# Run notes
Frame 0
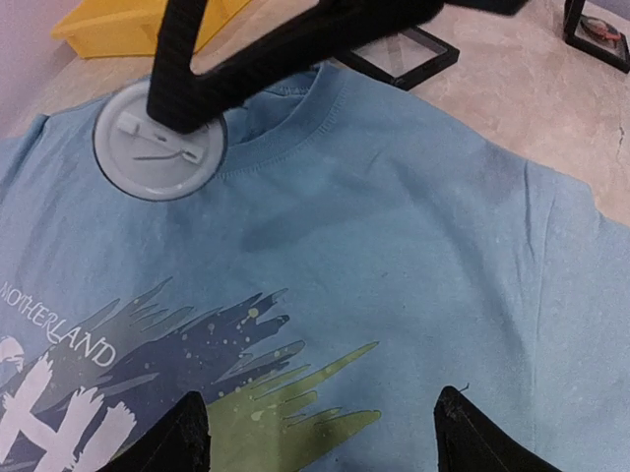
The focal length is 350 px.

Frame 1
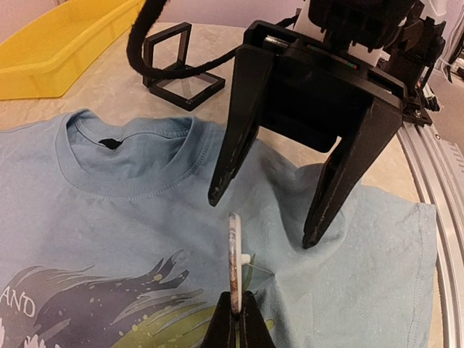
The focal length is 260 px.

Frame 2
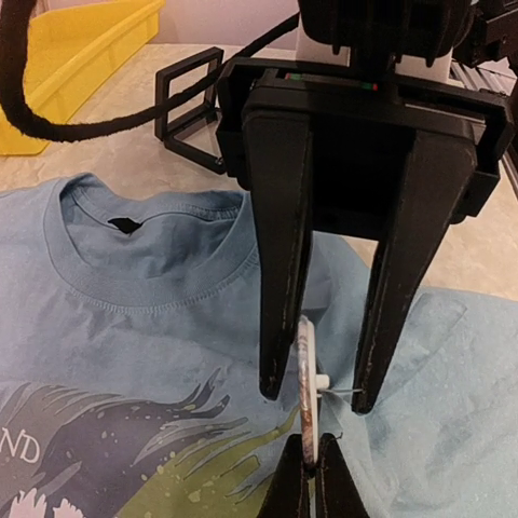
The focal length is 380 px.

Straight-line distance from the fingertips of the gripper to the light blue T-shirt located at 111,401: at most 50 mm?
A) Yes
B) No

B)

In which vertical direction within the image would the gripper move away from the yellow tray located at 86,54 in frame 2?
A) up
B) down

B)

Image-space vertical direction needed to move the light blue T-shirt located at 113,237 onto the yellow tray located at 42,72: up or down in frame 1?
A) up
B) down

A)

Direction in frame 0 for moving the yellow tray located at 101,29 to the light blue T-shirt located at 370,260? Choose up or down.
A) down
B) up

A)

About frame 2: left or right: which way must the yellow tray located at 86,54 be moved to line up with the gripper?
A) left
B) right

B)

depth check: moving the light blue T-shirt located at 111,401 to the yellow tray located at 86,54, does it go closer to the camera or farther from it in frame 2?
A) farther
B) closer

A)

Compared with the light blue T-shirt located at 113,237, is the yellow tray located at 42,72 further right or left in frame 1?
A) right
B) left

B)

